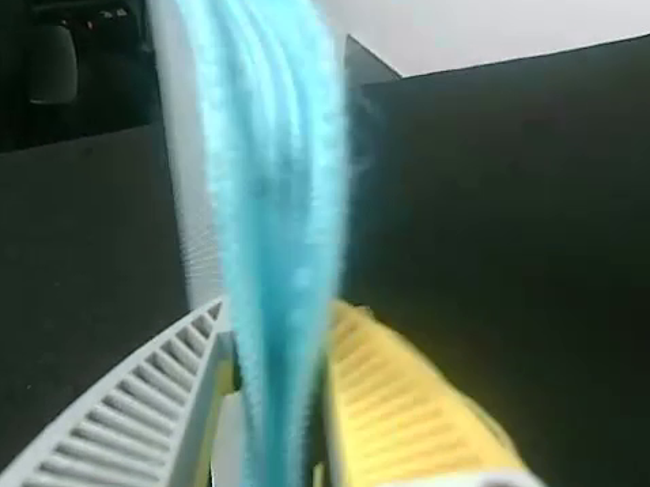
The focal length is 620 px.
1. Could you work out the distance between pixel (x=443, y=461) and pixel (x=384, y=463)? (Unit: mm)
9mm
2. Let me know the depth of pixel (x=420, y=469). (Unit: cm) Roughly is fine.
9cm
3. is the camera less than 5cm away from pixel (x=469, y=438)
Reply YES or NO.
NO
